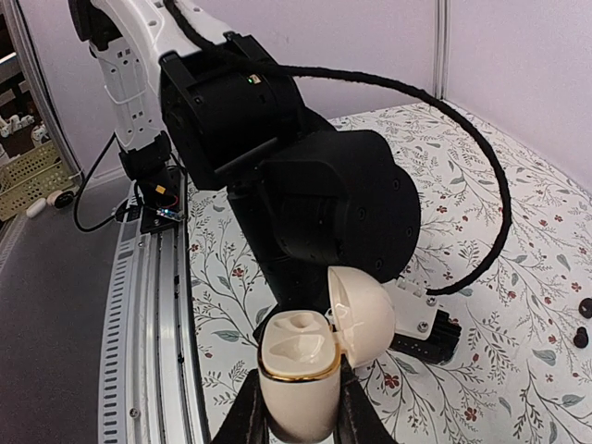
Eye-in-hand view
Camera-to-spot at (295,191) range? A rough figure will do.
152 mm

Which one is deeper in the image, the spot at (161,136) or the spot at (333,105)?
the spot at (333,105)

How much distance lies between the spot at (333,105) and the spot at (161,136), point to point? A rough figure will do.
472 mm

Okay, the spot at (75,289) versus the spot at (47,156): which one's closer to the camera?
the spot at (75,289)

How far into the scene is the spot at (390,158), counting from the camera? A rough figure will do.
140 mm

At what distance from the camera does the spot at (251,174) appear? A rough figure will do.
174 mm

